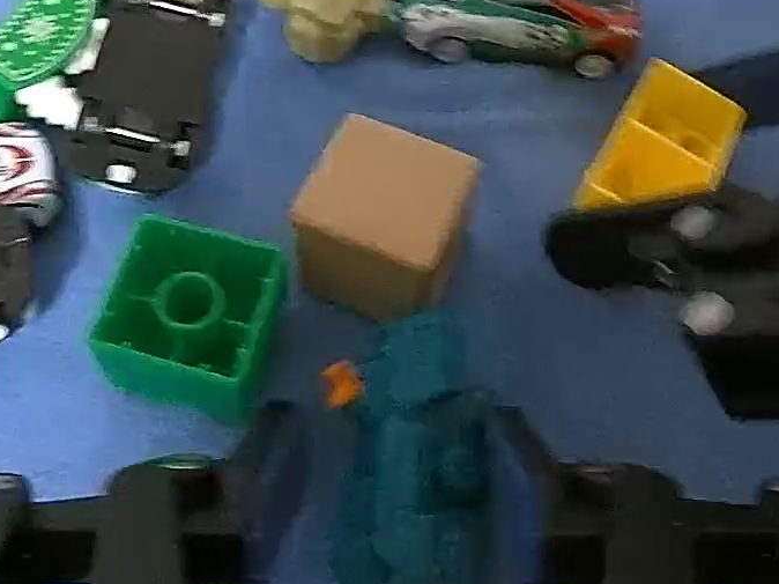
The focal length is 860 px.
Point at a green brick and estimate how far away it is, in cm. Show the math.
Pixel: (187, 317)
Endpoints: (164, 405), (212, 229)
Size in the image = sqrt((212 - 164)**2 + (405 - 229)**2) = 182 px
Physical size ~ 3.5 cm
Depth = focal length * physical size / size in the image = 860 * 3.5 / 182 = 16.5 cm
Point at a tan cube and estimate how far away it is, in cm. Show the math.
Pixel: (387, 213)
Endpoints: (345, 312), (412, 133)
Size in the image = sqrt((412 - 345)**2 + (312 - 133)**2) = 191 px
Physical size ~ 3.8 cm
Depth = focal length * physical size / size in the image = 860 * 3.8 / 191 = 17.1 cm
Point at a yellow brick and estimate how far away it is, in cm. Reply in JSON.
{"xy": [660, 139], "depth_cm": 17.4}
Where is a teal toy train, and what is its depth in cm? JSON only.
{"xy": [413, 486], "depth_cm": 13.3}
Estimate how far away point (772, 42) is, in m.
0.234
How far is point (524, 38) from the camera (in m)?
0.207
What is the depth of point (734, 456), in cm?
16.4
